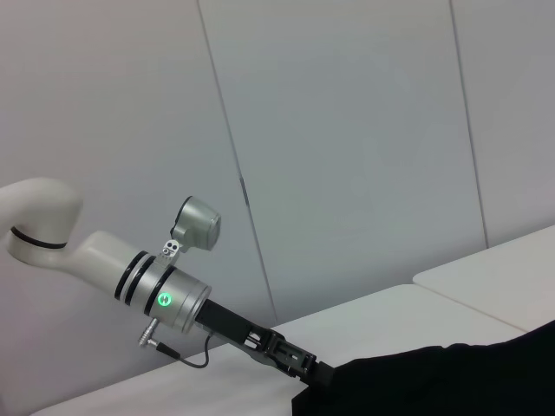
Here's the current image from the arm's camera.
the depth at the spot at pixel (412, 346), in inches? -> 25.1in
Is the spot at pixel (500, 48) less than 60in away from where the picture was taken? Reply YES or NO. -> YES
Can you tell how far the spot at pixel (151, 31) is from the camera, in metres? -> 0.738m
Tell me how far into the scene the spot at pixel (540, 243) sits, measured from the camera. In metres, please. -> 0.866m
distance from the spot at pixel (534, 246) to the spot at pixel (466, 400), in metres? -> 0.448m
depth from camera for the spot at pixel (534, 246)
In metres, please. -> 0.856m
